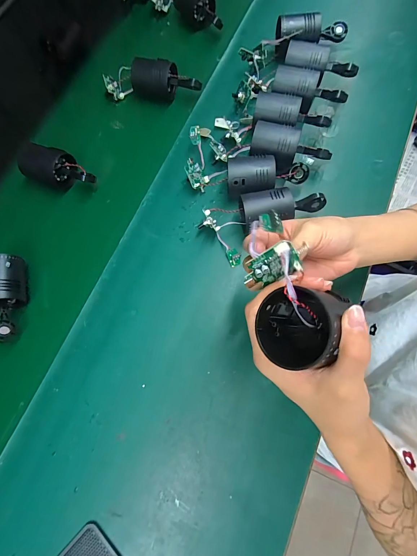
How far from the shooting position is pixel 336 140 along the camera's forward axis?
46.2cm

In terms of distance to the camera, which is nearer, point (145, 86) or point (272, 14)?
point (145, 86)

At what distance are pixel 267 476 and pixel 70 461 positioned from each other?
23.5cm

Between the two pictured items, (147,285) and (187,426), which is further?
(147,285)

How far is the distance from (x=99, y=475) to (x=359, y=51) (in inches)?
30.50

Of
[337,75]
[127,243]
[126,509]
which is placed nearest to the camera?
[126,509]

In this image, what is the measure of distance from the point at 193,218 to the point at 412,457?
361mm

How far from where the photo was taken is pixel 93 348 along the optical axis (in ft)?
1.267

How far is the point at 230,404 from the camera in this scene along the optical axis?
0.353 m

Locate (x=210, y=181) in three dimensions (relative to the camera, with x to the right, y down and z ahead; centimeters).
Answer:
(0.3, -15.0, 44.2)

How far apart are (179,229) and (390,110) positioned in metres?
0.396

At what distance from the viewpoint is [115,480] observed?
0.336 m

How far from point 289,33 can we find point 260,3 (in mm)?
189

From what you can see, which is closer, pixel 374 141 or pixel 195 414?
pixel 195 414

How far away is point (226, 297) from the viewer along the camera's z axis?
1.292 ft

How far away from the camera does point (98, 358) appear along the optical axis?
1.253 feet

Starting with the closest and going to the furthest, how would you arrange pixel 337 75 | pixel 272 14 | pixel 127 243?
1. pixel 127 243
2. pixel 337 75
3. pixel 272 14

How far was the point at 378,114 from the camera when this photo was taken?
471 millimetres

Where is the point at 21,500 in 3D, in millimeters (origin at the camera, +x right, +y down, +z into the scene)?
(-221, 262, 337)

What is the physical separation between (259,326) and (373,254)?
0.156 meters

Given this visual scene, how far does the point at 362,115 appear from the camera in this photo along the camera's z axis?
47.4 cm

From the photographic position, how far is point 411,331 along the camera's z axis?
0.274 meters

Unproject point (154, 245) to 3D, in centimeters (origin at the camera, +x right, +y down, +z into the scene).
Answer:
(-8.1, -4.9, 42.8)
